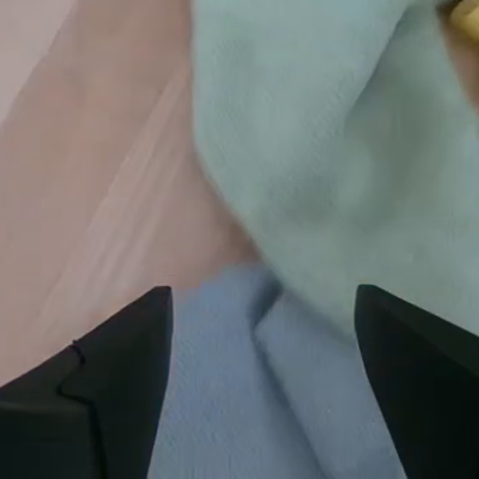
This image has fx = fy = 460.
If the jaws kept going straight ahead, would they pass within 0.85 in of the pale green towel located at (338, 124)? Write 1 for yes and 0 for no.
0
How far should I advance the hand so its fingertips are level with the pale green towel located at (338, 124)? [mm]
53 mm
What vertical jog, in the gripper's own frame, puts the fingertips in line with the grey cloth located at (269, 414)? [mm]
down 45 mm
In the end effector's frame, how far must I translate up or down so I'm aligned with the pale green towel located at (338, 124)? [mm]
up 37 mm
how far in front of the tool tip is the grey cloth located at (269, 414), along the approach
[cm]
1.5 cm
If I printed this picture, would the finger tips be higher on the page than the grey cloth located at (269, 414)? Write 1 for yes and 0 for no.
1
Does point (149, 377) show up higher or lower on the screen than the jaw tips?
lower
